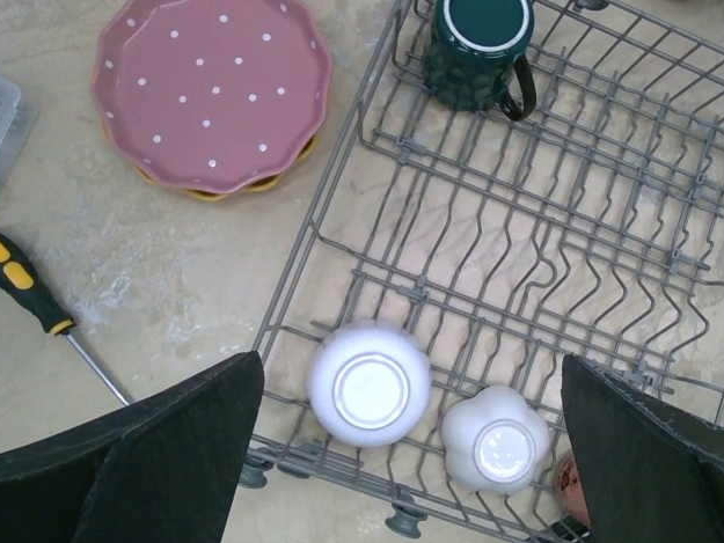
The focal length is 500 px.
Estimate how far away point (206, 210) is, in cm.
44.7
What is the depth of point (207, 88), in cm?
42.6
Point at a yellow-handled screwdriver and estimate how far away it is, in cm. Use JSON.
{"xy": [24, 291], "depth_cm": 39.8}
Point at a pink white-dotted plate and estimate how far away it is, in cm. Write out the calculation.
Position in the image: (213, 92)
Opposite edges: (94, 96), (326, 96)
Apparent span = 326 - 94 = 232 px
Real span ~ 19.1 cm
Depth = focal length * real span / apparent span = 500 * 19.1 / 232 = 41.2 cm
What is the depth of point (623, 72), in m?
0.518
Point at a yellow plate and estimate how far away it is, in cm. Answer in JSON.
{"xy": [210, 191], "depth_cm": 41.1}
